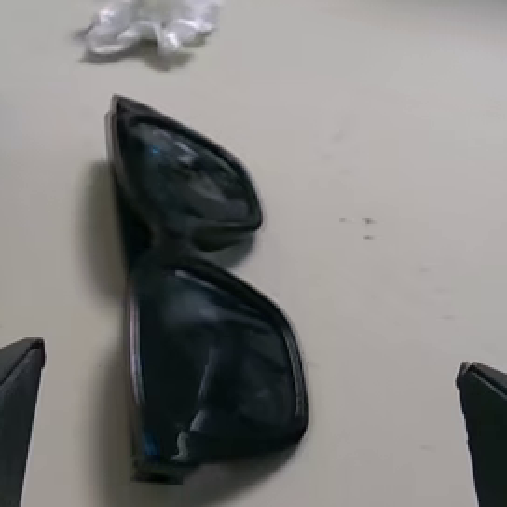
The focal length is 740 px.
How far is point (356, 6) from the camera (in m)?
0.347
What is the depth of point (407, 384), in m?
0.209
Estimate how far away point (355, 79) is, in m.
0.307
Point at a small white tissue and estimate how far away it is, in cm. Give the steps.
Location: (148, 8)
Edge pixels: (102, 3), (216, 20)
Apparent size = √((216 - 102)² + (20 - 3)²) = 115 px
Real size ≈ 5.3 cm
Distance = focal length × real size / apparent size = 740 × 5.3 / 115 = 34.1 cm
